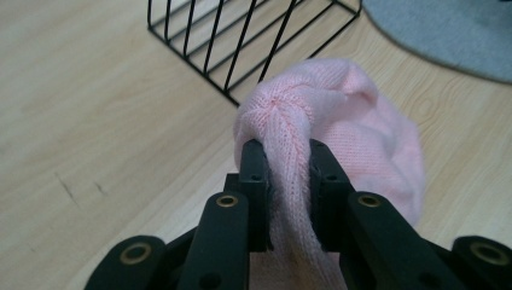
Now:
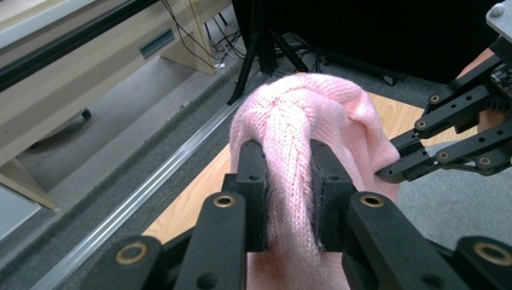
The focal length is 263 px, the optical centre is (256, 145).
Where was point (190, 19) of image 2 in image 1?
out of view
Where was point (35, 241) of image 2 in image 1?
out of view
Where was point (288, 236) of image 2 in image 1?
moved
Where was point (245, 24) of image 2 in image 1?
out of view
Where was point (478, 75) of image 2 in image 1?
out of view
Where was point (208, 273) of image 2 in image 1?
on the gripper
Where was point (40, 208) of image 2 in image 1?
out of view
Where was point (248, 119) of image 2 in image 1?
moved
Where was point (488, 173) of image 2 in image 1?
out of view
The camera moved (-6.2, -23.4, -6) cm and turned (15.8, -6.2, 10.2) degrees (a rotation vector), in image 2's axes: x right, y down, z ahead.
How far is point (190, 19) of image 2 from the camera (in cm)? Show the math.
Match in image 1: out of view, so can't triangulate
Depth by eye: about 144.8 cm
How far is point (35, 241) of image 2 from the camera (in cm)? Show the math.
Match in image 1: out of view, so can't triangulate
Depth by eye: about 115.3 cm
